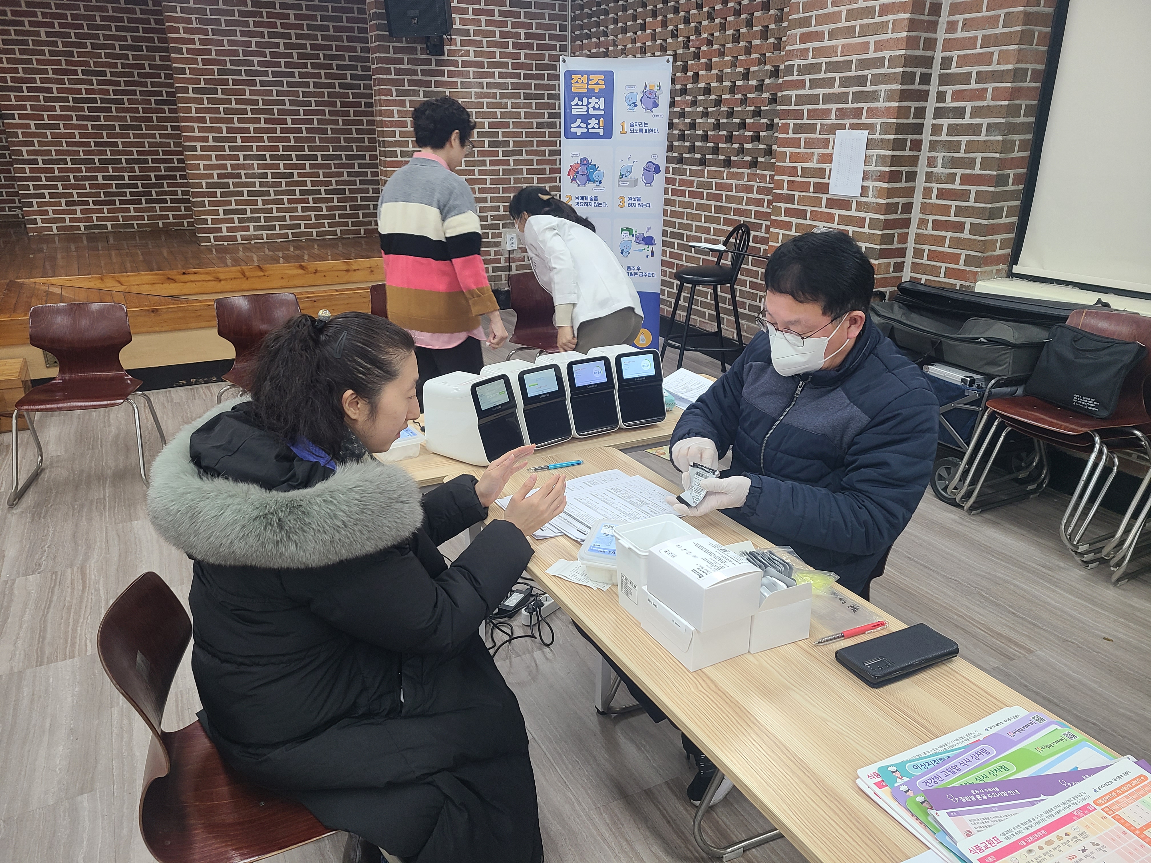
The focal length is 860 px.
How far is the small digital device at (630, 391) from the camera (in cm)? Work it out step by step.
Edge pixels: (627, 345), (627, 427)
Actual size ≈ 22.2 cm
Apparent size = 427 − 345 = 82 px
Depth = focal length × actual size ÷ apparent size = 860 × 22.2 ÷ 82 = 232.8 cm
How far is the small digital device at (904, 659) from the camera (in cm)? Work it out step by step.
Edge pixels: (851, 672), (952, 639)
Actual size ≈ 15.6 cm
Apparent size = √((952 − 851)² + (672 − 639)²) = 106 px
Depth = focal length × actual size ÷ apparent size = 860 × 15.6 ÷ 106 = 126.6 cm
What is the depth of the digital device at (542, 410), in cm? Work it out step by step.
Edge pixels: (538, 366), (551, 444)
Actual size ≈ 19.8 cm
Apparent size = √((551 − 538)² + (444 − 366)²) = 79 px
Depth = focal length × actual size ÷ apparent size = 860 × 19.8 ÷ 79 = 215.5 cm
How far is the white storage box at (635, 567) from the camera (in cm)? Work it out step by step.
Edge pixels: (680, 519), (619, 603)
Actual size ≈ 16.8 cm
Apparent size = √((680 − 619)² + (603 − 519)²) = 104 px
Depth = focal length × actual size ÷ apparent size = 860 × 16.8 ÷ 104 = 138.9 cm
